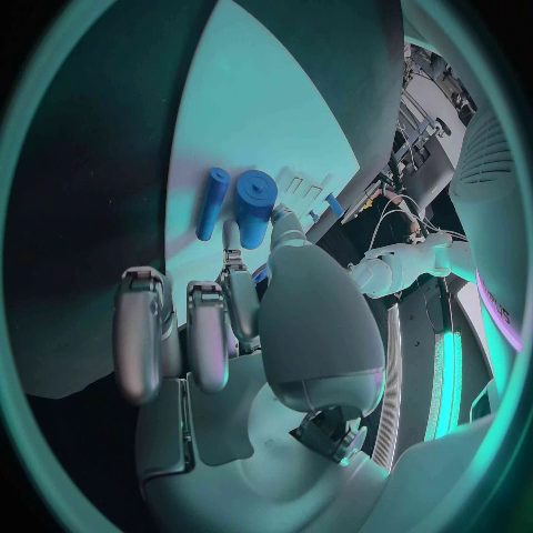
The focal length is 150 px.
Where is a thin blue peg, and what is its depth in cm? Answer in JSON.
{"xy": [211, 202], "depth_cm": 9.5}
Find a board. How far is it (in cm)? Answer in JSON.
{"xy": [262, 100], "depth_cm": 7.2}
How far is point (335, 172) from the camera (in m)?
0.222
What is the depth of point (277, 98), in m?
0.075
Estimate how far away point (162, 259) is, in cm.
12.6
